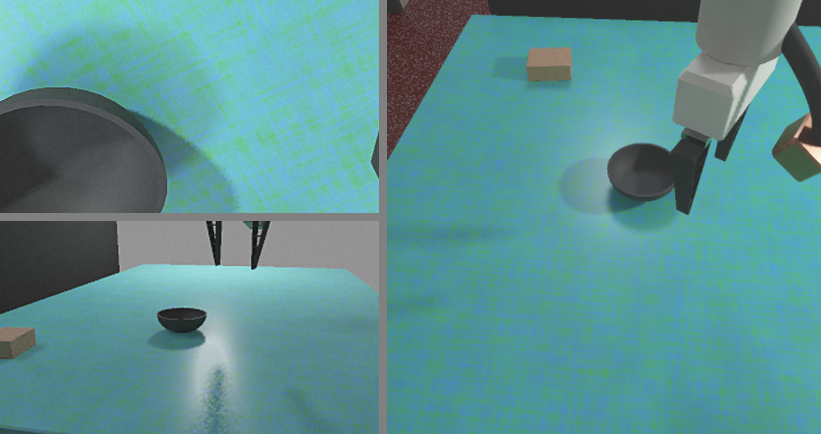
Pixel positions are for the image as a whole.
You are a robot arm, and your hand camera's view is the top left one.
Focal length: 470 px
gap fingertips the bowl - 15.4 centimetres
